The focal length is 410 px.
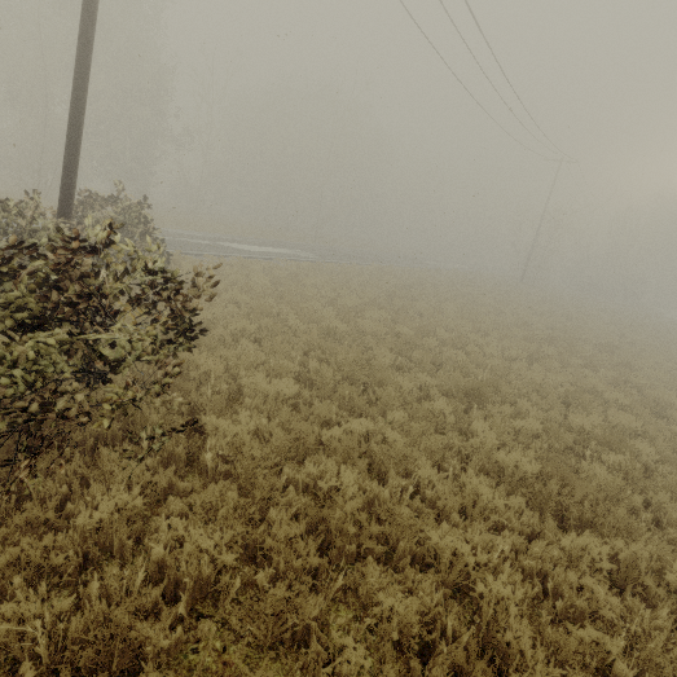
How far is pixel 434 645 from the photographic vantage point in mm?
3940

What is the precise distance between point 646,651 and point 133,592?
473 centimetres

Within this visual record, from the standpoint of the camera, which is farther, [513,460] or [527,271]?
[527,271]

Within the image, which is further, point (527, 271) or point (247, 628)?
point (527, 271)

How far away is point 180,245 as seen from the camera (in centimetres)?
1986

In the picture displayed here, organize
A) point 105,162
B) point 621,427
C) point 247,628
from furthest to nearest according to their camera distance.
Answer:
point 105,162 → point 621,427 → point 247,628

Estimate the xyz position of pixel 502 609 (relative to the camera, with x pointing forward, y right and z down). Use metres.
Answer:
(4.11, 1.56, 2.56)

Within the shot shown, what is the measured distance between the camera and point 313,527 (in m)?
4.72

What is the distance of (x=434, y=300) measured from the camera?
1953 cm

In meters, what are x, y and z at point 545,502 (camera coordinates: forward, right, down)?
(6.12, 2.97, 2.34)

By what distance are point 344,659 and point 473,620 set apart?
1633mm

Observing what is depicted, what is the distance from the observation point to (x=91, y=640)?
9.98 ft

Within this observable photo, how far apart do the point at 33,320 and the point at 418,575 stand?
4724 mm

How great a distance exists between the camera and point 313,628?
12.0ft

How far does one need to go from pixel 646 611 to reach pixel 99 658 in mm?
5309

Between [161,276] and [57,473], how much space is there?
2.38 meters

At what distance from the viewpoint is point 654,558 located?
205 inches

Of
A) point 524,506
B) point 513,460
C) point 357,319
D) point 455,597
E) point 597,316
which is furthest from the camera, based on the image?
point 597,316

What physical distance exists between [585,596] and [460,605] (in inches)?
51.9

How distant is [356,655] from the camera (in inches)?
136

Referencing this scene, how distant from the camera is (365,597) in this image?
4293 millimetres

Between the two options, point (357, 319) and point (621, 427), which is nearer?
point (621, 427)

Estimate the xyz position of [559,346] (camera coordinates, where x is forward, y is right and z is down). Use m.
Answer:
(15.20, 8.02, 0.25)
